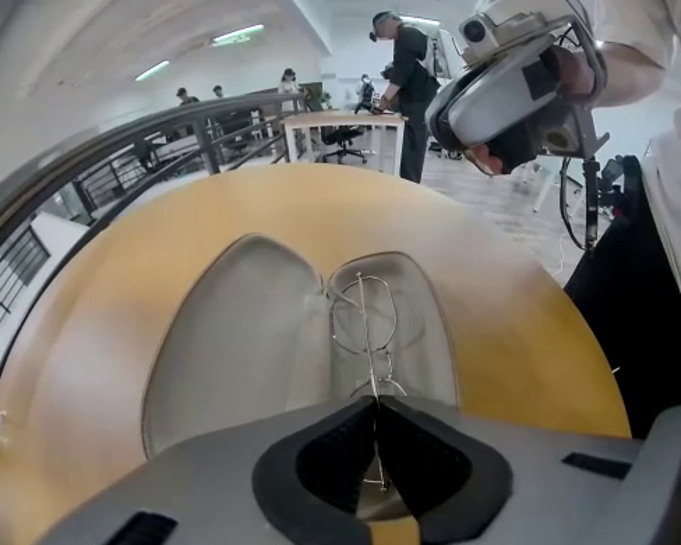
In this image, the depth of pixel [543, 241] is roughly 136.4 centimetres.
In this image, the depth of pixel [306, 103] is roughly 258.1 centimetres.
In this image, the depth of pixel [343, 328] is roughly 16.2 centimetres.
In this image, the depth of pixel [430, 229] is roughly 25.5 centimetres.
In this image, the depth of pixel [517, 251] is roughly 21.7 centimetres.
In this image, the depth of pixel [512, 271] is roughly 19.2 centimetres.
